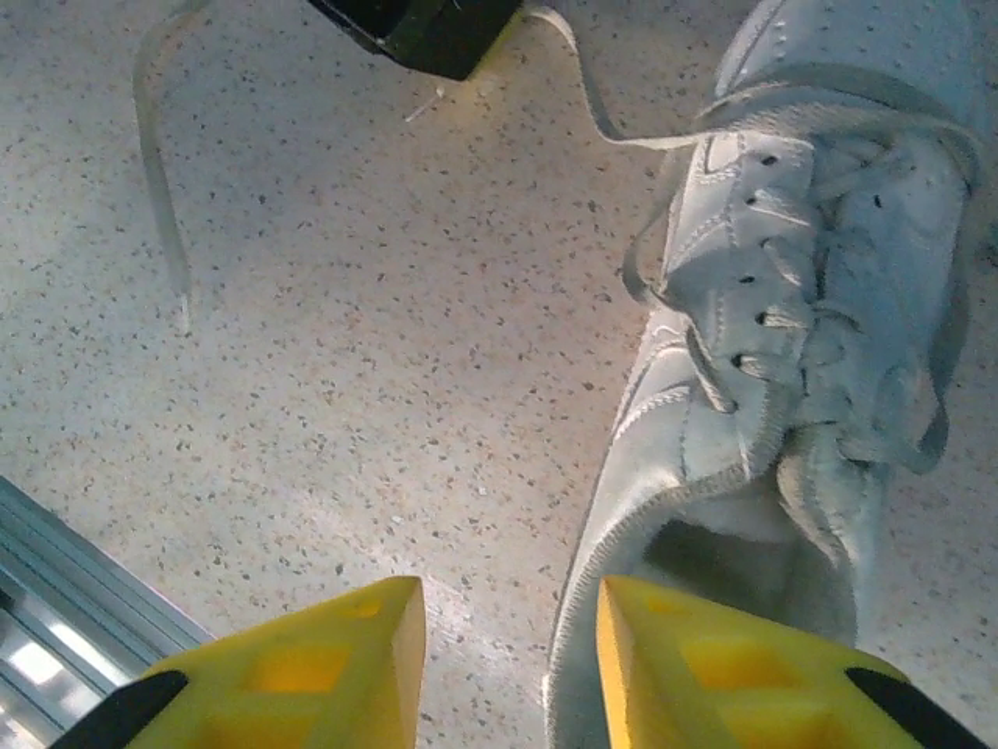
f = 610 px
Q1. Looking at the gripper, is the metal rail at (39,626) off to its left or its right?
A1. left

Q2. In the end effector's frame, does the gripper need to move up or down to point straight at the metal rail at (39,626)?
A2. Down.

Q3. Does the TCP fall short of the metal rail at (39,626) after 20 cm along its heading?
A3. No.

